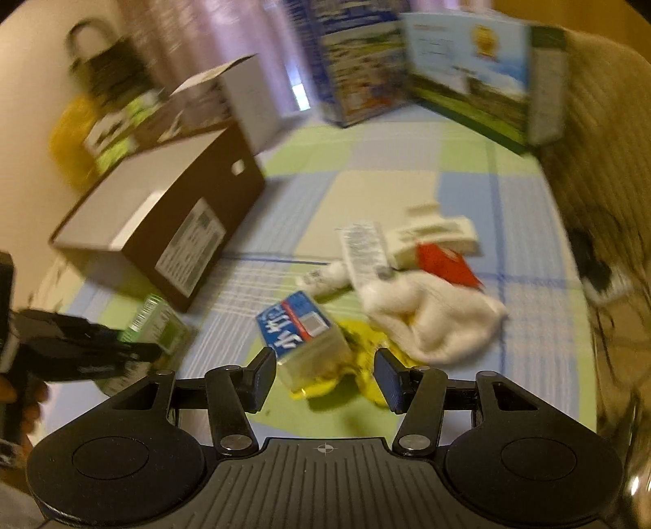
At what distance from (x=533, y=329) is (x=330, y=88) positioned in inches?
18.11

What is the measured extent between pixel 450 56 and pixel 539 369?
0.433 metres

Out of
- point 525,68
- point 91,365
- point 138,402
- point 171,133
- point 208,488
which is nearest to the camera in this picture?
point 208,488

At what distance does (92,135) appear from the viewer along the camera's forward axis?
1.002m

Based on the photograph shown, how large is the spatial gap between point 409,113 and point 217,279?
43.5 cm

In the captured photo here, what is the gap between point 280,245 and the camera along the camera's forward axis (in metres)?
0.344

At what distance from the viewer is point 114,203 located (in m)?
0.477

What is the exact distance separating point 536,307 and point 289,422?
8.92 inches

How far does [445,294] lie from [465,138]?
0.333 metres

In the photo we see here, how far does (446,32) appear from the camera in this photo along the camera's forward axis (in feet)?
1.014

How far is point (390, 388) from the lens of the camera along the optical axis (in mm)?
101

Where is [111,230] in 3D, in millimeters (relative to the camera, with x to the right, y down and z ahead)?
(-428, -97, 484)

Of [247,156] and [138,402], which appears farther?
[247,156]

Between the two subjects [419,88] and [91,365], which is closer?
[91,365]

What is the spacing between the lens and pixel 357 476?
0.047 meters

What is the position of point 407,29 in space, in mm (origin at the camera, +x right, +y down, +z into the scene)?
(137, -428, 372)

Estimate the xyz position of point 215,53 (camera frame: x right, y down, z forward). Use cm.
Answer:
(-51.4, -104.3, 103.8)

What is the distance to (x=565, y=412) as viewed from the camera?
0.157 m

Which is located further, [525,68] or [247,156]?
[247,156]

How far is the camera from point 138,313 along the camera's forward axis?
0.845 ft

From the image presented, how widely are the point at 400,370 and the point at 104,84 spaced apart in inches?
72.39

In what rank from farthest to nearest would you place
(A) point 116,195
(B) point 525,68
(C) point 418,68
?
(A) point 116,195
(C) point 418,68
(B) point 525,68

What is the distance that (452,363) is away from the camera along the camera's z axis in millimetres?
210
